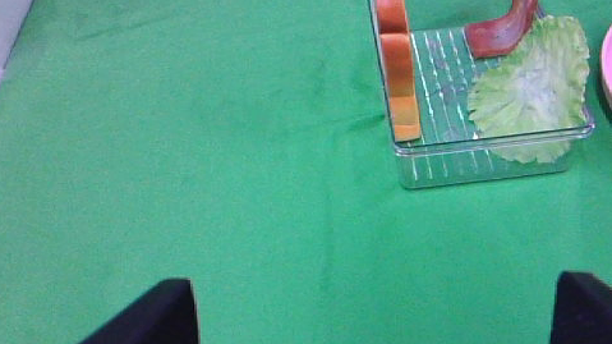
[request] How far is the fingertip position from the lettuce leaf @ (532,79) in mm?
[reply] About 387 millimeters.
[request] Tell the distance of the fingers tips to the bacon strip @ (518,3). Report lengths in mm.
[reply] About 447 millimeters.
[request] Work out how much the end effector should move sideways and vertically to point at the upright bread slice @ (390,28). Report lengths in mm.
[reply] Right 16 millimeters / up 6 millimeters.
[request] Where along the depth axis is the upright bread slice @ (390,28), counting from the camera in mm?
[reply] About 393 millimeters.
